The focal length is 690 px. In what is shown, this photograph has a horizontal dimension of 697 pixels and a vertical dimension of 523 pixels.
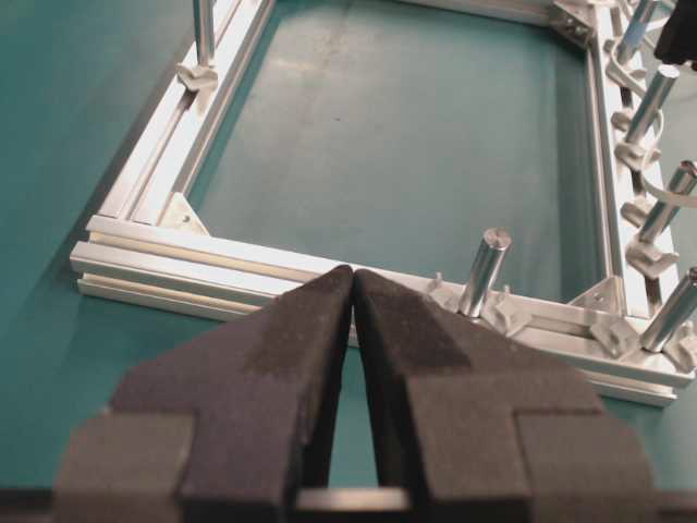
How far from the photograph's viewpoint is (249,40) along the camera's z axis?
49.2 cm

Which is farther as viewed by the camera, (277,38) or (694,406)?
(277,38)

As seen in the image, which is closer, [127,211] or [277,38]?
[127,211]

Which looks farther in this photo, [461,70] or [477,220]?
[461,70]

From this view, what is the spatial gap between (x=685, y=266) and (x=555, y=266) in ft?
0.265

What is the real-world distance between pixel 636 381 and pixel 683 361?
2.4 centimetres

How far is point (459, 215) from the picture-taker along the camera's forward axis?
419mm

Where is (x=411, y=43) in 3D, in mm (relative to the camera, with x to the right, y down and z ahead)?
(57, -164, 530)

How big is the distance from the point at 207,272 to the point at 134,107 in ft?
0.550

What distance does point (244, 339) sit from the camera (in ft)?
0.310

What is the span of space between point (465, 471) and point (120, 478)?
0.033 metres

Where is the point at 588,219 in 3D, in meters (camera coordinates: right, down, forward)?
(0.155, -0.023, 0.426)

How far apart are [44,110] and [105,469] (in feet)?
1.411

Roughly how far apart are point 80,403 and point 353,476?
13.0cm

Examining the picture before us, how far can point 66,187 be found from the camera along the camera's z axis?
1.329ft

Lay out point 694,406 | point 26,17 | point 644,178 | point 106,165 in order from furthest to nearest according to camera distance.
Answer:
1. point 26,17
2. point 106,165
3. point 644,178
4. point 694,406

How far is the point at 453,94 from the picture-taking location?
494mm

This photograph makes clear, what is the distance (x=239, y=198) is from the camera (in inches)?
16.21

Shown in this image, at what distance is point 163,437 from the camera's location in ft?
0.228

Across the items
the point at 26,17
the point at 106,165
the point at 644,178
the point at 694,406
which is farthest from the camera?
the point at 26,17

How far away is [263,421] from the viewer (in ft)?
0.234

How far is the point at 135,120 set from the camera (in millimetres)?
447

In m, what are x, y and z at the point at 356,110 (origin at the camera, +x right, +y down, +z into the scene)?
(0.014, -0.100, 0.473)
